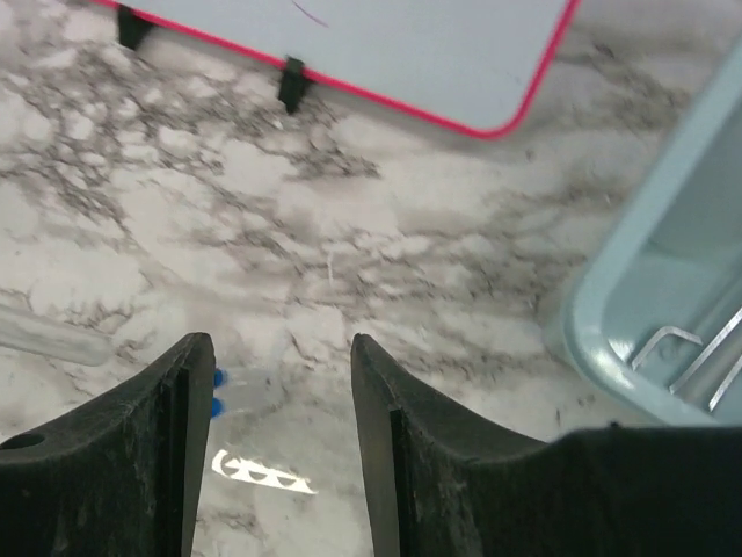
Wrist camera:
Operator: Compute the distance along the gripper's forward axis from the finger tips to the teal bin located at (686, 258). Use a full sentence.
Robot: Along the gripper's pointing direction, the teal bin located at (686, 258) lies ahead of the fingertips by 13.4 centimetres.
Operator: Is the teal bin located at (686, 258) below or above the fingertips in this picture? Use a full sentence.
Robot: In the picture, the teal bin located at (686, 258) is above the fingertips.
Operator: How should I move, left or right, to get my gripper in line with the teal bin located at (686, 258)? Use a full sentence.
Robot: In this image, the teal bin located at (686, 258) sits on the gripper's right.
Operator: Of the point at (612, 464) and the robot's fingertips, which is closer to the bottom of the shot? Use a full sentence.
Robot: The point at (612, 464) is closer to the bottom edge than the robot's fingertips.
